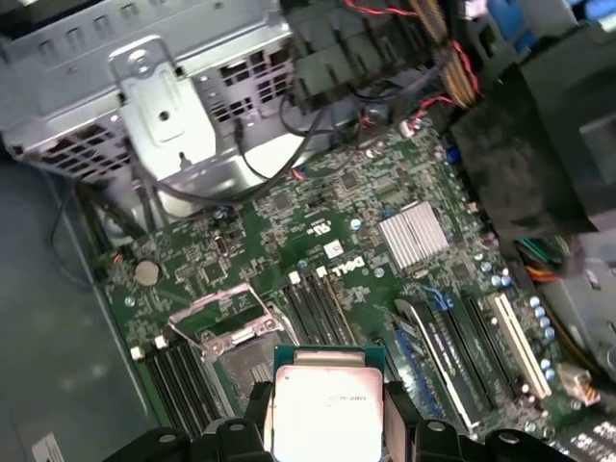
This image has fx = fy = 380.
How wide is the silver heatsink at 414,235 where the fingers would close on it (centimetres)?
That'd be about 4.4 centimetres.
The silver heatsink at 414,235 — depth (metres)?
0.306 metres from the camera.
